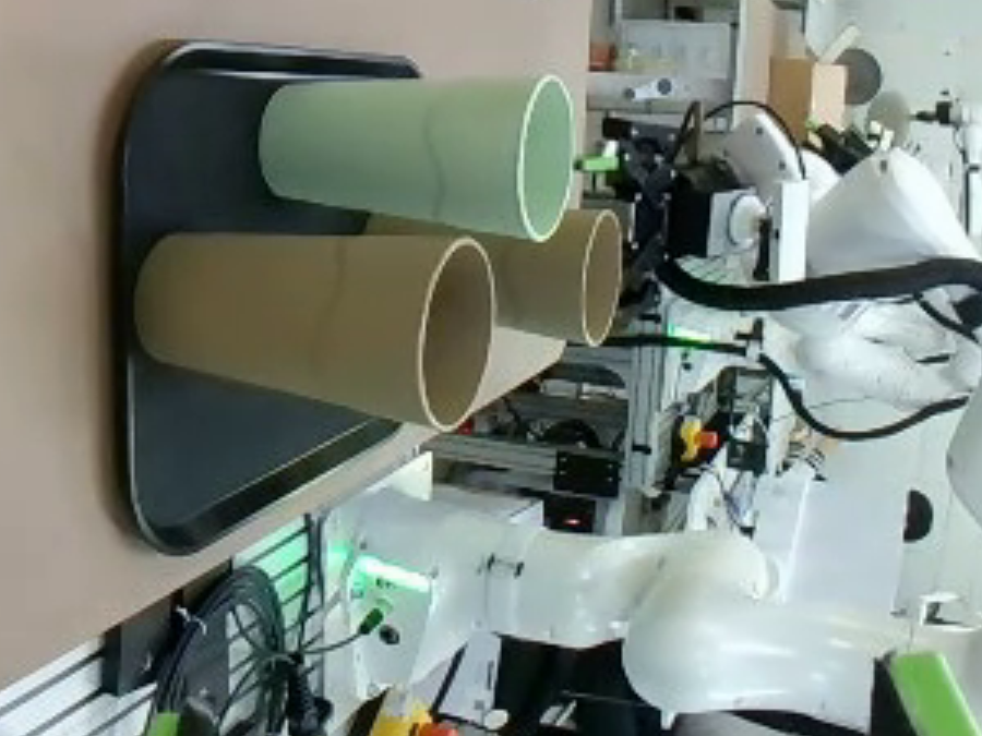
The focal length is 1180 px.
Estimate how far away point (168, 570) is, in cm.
61.5
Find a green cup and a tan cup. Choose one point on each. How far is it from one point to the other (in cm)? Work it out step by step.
Green cup: at (466, 155), depth ≈ 58.4 cm
Tan cup: at (374, 325), depth ≈ 49.8 cm
Gap across the image ≈ 9.5 cm
Depth gap = 58.4 - 49.8 = 8.6 cm
Straight-line distance = √(gap across the image² + depth gap²) = √(9.5² + 8.6²) = 12.8 cm
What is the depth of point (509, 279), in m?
0.737
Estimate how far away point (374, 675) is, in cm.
115.2
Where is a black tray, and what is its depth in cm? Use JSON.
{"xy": [214, 449], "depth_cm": 64.1}
